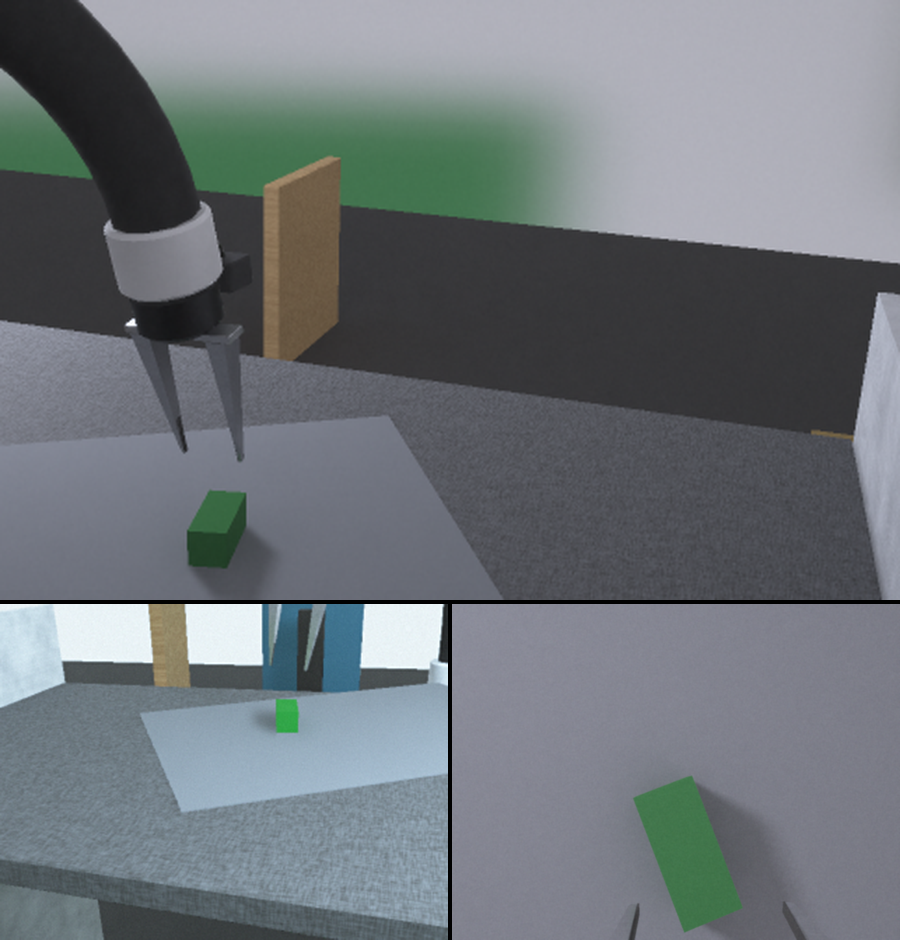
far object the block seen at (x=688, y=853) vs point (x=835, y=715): Point (x=835, y=715).
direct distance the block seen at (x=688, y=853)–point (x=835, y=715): 0.119 meters.
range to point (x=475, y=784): 0.193 meters.
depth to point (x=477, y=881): 0.191 meters.
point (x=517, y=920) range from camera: 0.192 meters.
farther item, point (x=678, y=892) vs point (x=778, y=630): Point (x=778, y=630).
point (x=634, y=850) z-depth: 0.198 meters.
